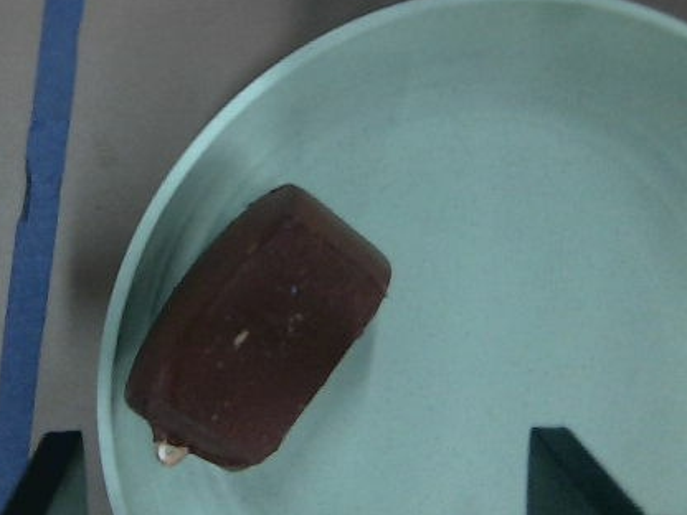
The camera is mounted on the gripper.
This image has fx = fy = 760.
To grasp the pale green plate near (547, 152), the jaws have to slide right.
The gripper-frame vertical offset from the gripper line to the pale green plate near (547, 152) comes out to 6 cm up.
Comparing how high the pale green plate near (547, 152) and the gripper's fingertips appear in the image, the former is higher.
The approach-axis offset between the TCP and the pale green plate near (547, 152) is 5 cm.
